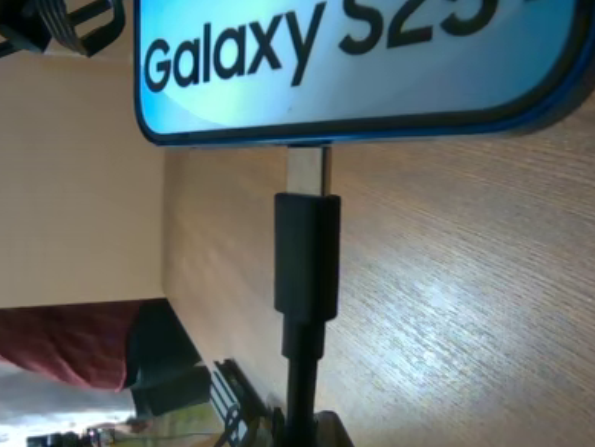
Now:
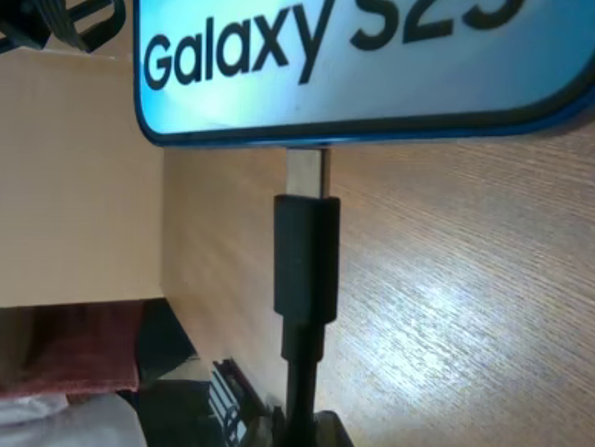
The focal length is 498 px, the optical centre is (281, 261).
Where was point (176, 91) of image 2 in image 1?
[175, 93]
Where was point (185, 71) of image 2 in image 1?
[184, 74]
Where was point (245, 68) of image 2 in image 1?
[241, 71]
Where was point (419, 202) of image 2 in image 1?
[418, 201]
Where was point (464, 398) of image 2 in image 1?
[463, 396]
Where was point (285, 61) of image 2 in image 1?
[278, 65]
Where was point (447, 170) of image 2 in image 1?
[445, 169]
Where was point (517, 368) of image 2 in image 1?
[515, 365]
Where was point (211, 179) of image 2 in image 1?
[212, 180]
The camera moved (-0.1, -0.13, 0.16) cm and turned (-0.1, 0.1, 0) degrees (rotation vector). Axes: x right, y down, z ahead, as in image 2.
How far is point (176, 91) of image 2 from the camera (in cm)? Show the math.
In image 1: (175, 93)
Lens distortion: small
Corrected for the turn = (175, 93) rotated by (0.1, -0.1, 0) degrees = (174, 92)
Shift in x = 174 - 176 = -2 px, too small to triangulate
Depth ~ 8.0 cm
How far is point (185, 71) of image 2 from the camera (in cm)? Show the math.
In image 1: (184, 74)
Lens distortion: small
Corrected for the turn = (184, 74) rotated by (0.1, -0.1, 0) degrees = (183, 73)
Shift in x = 183 - 185 = -2 px, too small to triangulate
Depth ~ 7.8 cm
